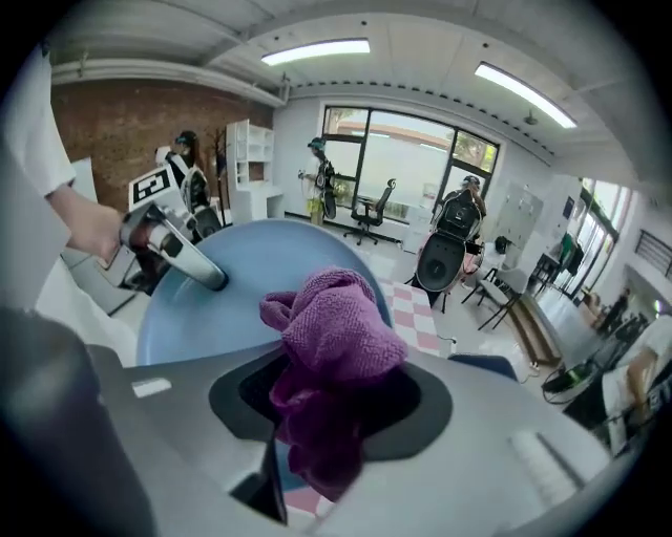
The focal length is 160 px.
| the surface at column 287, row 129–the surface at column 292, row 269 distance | 164.1 inches |
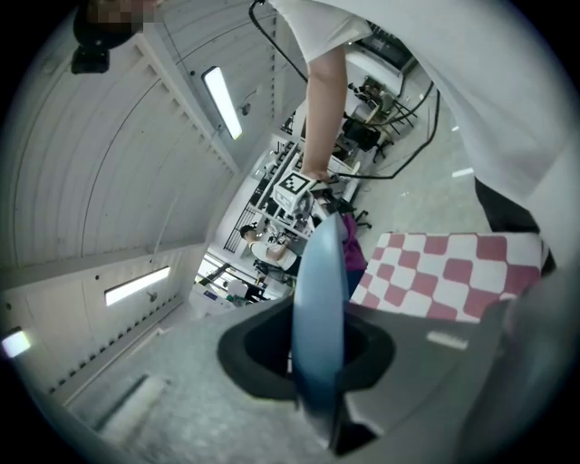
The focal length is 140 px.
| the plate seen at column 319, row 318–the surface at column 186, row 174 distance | 102.6 inches |
